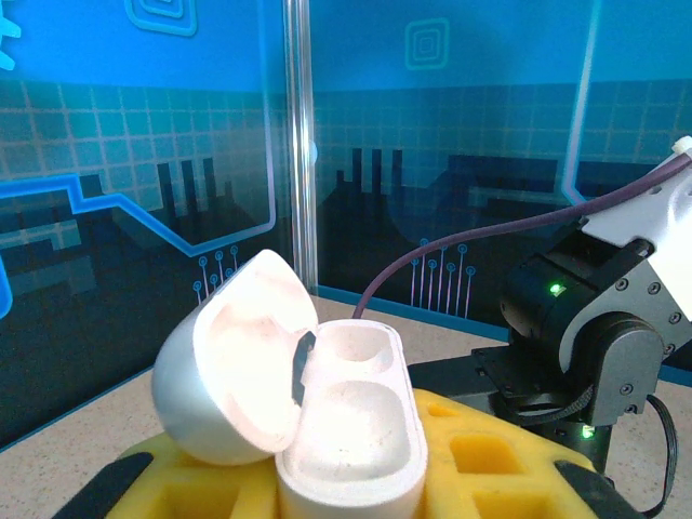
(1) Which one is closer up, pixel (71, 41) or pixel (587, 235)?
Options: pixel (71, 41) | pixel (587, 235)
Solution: pixel (587, 235)
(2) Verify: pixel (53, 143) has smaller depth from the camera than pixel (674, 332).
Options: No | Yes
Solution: No
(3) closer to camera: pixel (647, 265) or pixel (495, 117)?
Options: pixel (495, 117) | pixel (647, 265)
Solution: pixel (647, 265)
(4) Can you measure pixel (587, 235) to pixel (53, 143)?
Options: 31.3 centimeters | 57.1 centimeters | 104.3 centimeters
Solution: 57.1 centimeters
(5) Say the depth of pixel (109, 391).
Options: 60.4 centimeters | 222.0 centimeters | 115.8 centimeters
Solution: 60.4 centimeters
